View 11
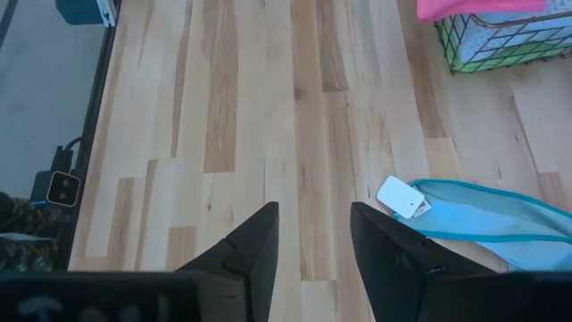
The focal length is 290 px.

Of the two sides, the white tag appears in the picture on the right.
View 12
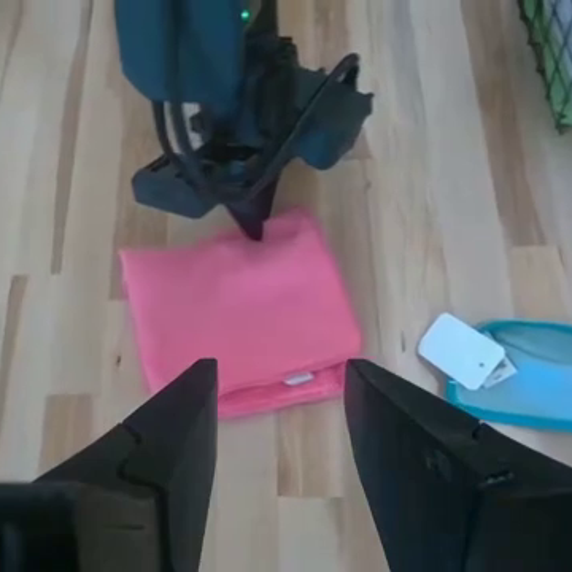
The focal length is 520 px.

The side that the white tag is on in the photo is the right.
